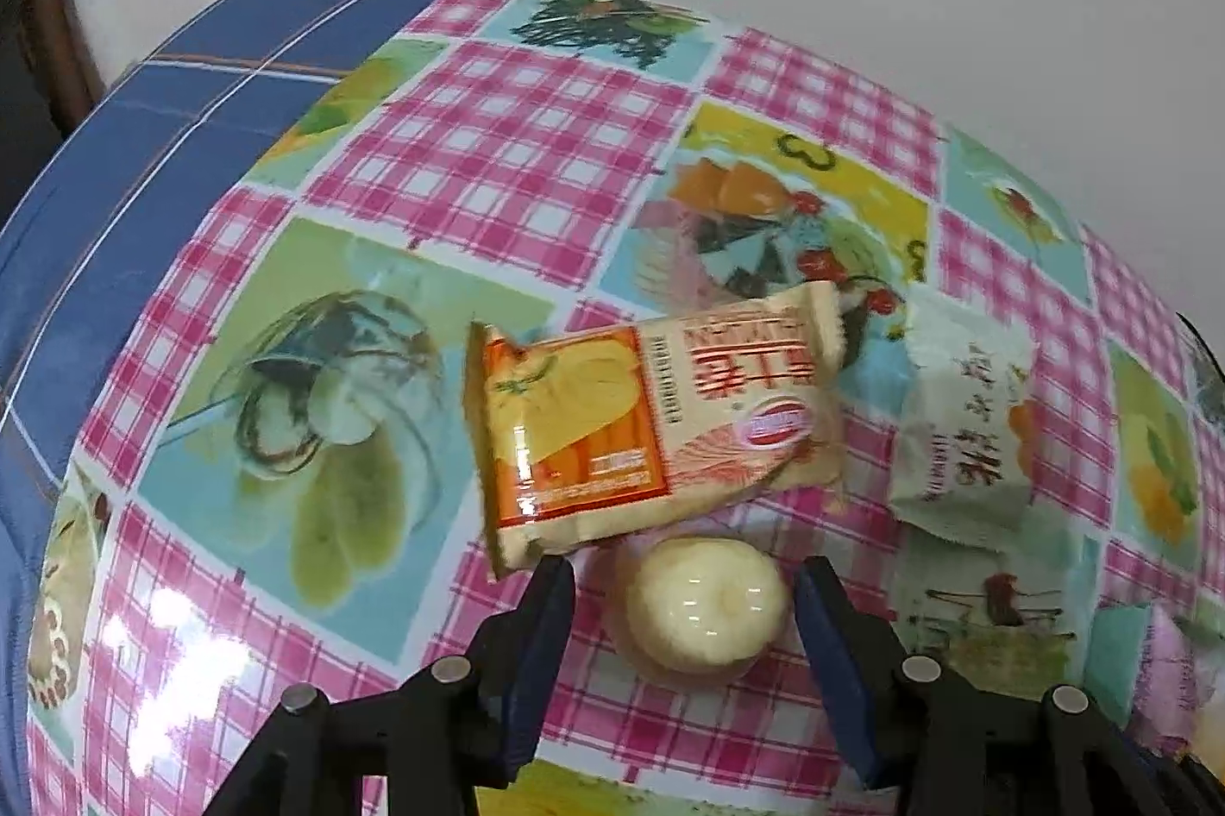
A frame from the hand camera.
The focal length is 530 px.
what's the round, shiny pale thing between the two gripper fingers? It looks like a small jelly or pudding cup with a pale filling.
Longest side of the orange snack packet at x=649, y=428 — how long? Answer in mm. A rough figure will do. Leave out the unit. 89
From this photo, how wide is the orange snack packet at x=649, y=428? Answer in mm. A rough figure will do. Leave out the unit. 49
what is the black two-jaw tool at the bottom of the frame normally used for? Gripping and picking up objects
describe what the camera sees A black two-finger gripper is over a table with a patterned, checkered cover and several small wrapped items on it.
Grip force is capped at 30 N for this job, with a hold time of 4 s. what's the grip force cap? 30 N
